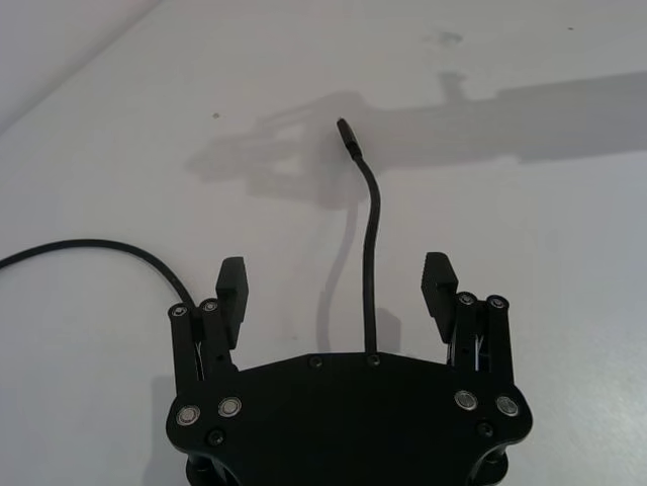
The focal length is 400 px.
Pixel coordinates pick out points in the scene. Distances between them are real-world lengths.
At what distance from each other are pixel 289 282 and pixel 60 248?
0.523 feet

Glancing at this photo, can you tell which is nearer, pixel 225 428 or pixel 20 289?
pixel 225 428

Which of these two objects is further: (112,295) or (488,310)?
(112,295)

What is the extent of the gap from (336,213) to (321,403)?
18.9cm

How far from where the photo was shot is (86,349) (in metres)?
0.224

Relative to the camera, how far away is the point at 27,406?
8.17 inches

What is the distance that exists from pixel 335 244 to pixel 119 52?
334mm

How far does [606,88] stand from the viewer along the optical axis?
0.340m

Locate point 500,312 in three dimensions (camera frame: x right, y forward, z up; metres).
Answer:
(0.063, 0.139, -0.024)

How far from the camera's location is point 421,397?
9.8cm

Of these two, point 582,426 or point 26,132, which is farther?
point 26,132

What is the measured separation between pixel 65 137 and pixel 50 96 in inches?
2.81

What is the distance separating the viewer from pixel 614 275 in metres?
0.234

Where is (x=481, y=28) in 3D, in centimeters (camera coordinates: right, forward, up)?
(16.8, 41.6, 22.7)

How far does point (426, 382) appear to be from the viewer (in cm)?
10.2

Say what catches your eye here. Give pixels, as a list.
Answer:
- data cable [369, 263]

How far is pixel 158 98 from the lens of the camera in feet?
1.197

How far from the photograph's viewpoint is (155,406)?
203 mm
